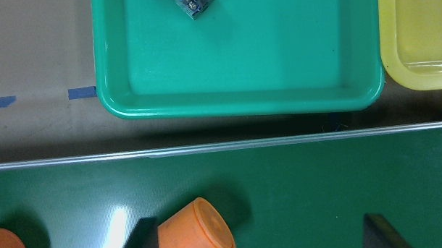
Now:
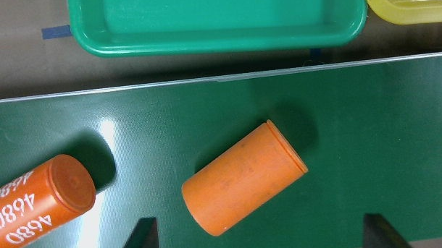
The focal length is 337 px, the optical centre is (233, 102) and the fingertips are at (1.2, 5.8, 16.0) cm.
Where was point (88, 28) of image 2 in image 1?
[113, 91]
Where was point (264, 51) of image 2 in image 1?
[282, 114]
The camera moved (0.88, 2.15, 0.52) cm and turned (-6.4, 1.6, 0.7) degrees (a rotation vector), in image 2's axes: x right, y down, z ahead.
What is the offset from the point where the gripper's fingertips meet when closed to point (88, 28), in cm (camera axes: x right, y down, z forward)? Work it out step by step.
Match in image 1: (113, 91)
Lens distortion: small
With the camera's turn undone = (113, 91) rotated by (6.4, -1.6, -0.7) degrees = (101, 54)
Parallax in y = 54 - 28 = 26 px
Pixels from centre = 54 - 102 = -48 px
Depth = (focal length · move down - pixels from centre · move ahead) / parallax = (337 · 2.15 - (-48) · 0.52) / 26 = (724.55 - (-24.96)) / 26 = 749.51 / 26 = 28.8 cm
Right of the camera = (x - centre x) · depth / focal length = (88 - 233) · 28.8 / 337 = -12.4 cm
Down from the camera = (y - centre y) · depth / focal length = (28 - 102) · 28.8 / 337 = -6.3 cm
From the fingertips = (right, down, depth) - fingertips = (-12.4, -6.3, 28.8) - (1.2, 5.8, 16.0) = (-13.6, -12.1, 12.8) cm
Between the fingers? no
